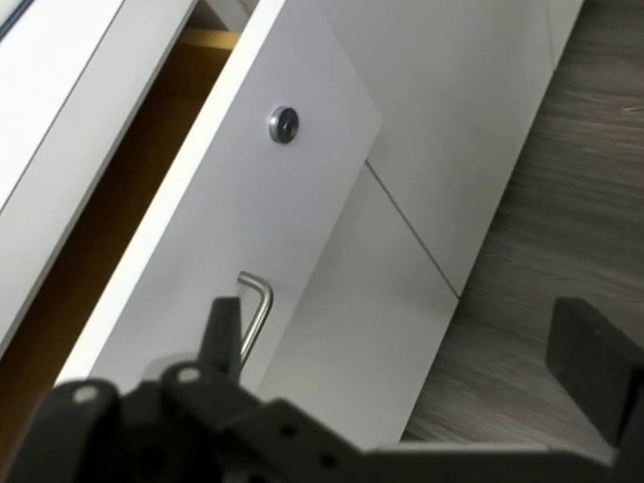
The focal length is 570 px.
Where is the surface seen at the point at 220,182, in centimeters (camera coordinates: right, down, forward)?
(-5.9, -3.4, 32.8)

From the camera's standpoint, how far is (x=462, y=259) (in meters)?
0.952

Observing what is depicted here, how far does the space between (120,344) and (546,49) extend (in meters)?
0.953

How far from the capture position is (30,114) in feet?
0.995

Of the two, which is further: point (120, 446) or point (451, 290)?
point (451, 290)

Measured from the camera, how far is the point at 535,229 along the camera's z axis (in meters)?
1.056

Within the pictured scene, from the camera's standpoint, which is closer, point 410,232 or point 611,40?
point 410,232

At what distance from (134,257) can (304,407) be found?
364 millimetres

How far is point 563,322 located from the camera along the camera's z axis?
0.156m

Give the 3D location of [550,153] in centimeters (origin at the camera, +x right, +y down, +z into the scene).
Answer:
(42.2, -16.2, 110.2)

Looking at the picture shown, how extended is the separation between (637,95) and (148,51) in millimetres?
1020

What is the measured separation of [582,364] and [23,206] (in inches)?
10.53

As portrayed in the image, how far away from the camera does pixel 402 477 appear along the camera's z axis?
0.079 m

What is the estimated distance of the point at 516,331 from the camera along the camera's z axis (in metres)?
1.001

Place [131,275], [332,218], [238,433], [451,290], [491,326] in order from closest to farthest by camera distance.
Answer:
[238,433], [131,275], [332,218], [451,290], [491,326]

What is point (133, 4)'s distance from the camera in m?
0.319

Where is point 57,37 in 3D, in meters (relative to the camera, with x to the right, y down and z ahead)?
(-0.152, -0.117, 0.323)

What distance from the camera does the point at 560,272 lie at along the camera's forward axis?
1.013 m

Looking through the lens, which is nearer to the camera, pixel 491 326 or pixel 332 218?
pixel 332 218

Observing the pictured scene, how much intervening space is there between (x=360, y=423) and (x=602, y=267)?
513 millimetres

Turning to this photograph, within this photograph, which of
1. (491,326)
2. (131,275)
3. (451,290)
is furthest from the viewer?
(491,326)

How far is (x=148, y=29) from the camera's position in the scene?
33.1 centimetres
